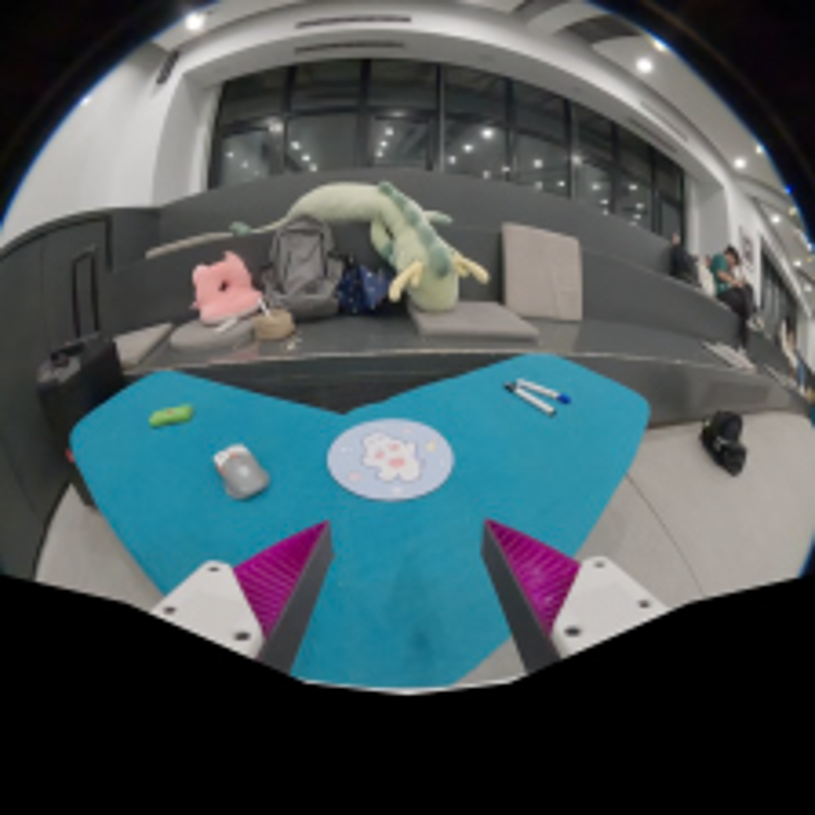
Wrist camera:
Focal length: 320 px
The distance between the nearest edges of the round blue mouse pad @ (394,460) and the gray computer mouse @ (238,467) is 9.8 centimetres.
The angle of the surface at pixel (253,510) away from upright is 90°.
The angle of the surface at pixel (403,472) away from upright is 90°.
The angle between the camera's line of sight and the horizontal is 30°.
